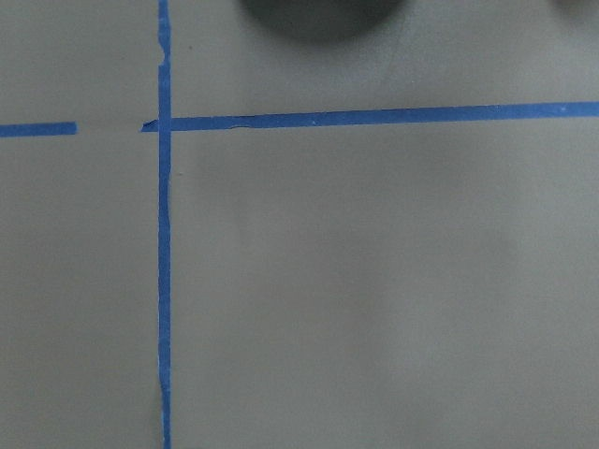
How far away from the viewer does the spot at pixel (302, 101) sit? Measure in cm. 31.6 cm
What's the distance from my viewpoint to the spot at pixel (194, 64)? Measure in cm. 32.6 cm
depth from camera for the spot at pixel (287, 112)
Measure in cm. 31.8 cm
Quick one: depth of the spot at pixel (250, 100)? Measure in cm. 32.1 cm
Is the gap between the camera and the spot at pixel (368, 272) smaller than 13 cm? No
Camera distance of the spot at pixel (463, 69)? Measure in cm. 30.2 cm
